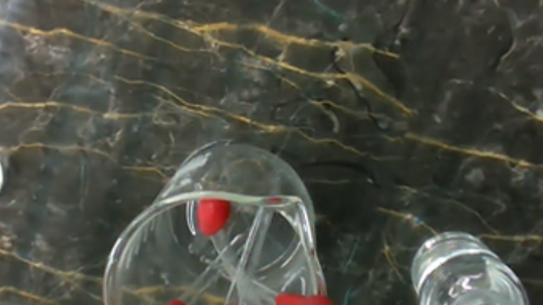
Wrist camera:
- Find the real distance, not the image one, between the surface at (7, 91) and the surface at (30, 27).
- 4 cm
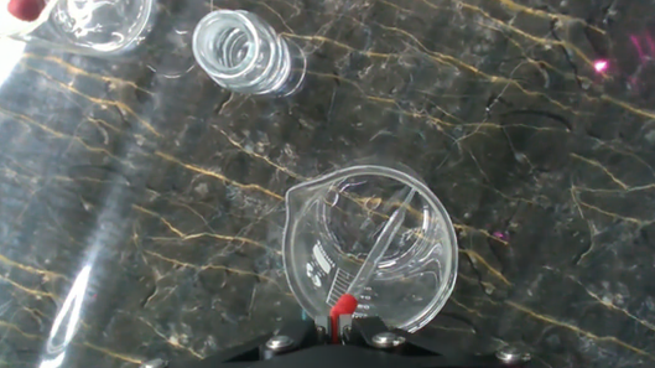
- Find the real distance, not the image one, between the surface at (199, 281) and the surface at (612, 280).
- 28 cm
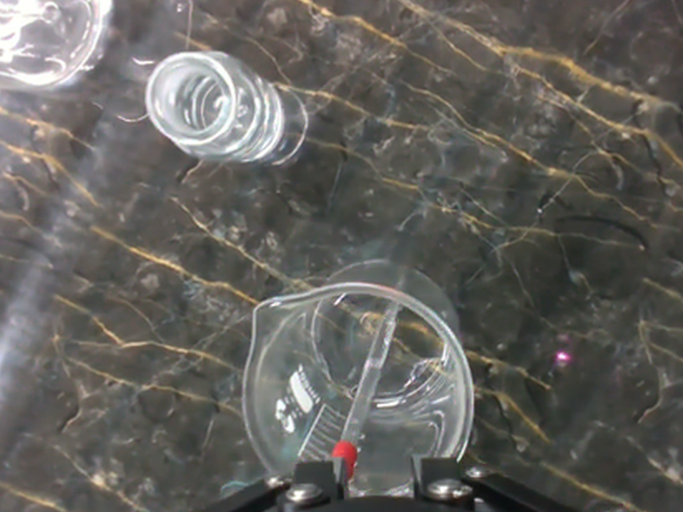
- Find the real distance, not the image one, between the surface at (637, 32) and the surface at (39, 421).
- 36 cm
